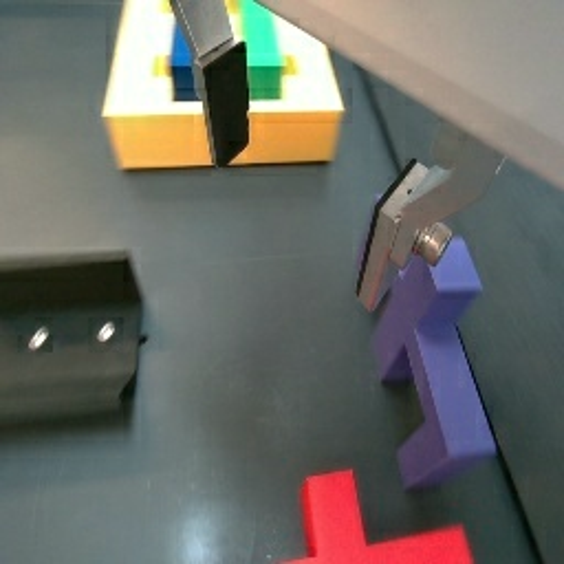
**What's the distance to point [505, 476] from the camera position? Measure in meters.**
About 0.257 m.

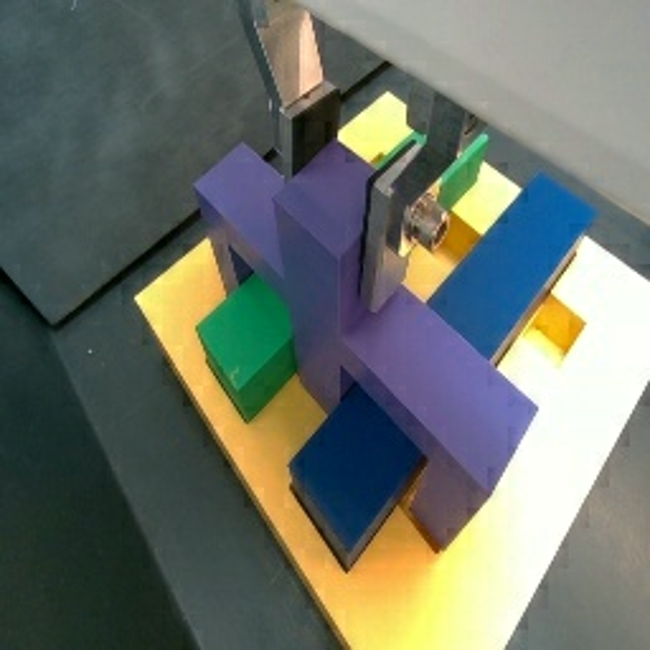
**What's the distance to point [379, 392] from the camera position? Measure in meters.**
About 0.145 m.

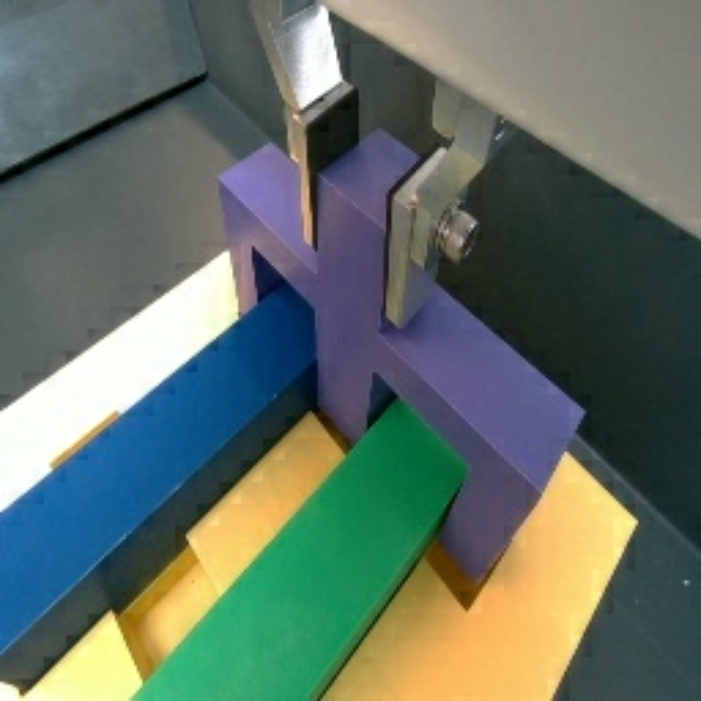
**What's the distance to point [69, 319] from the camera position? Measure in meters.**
About 0.296 m.

